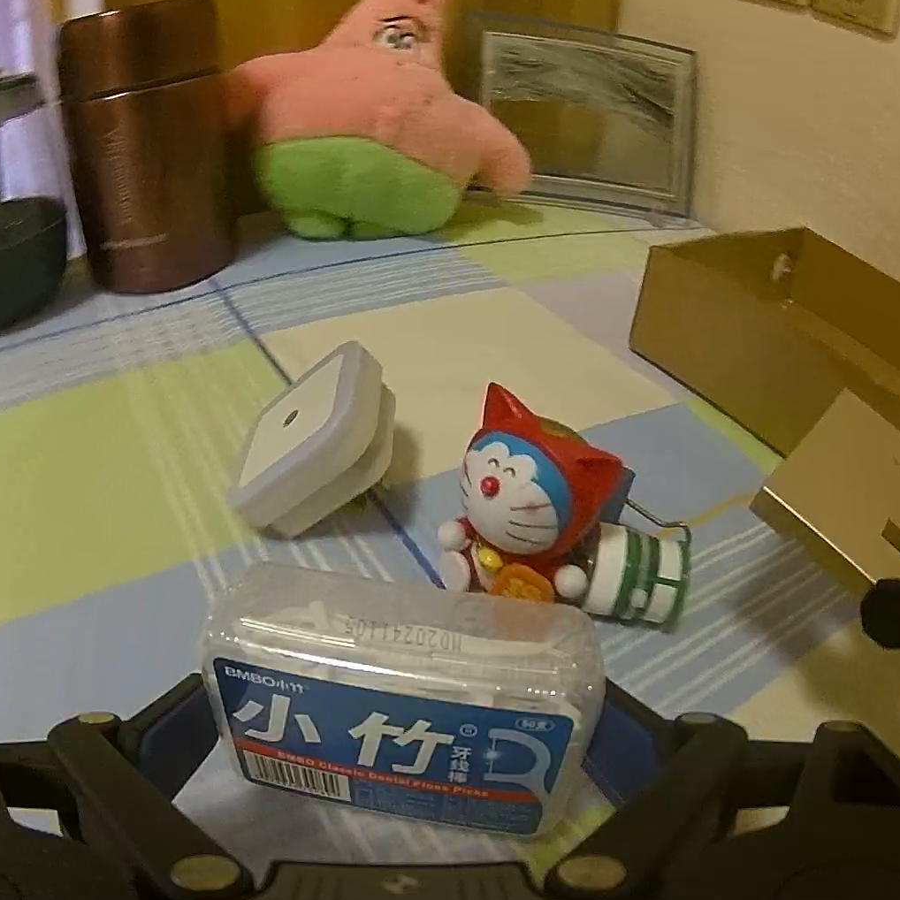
1. Can you tell me if the white square adapter is narrow enough for a gripper that opens to 2 in? Yes or no?
No.
2. Relative to the white square adapter, tell me if the small green-and-white bottle is right or left in the image.
right
3. Taking the blue label as the reference point, is the small green-and-white bottle to the right or to the left in the picture?
right
4. Up or down in the image: which way must the white square adapter move to reach the small green-and-white bottle?
down
5. which direction in depth does the blue label travel to get to the small green-and-white bottle: farther from the camera or closer to it?
farther
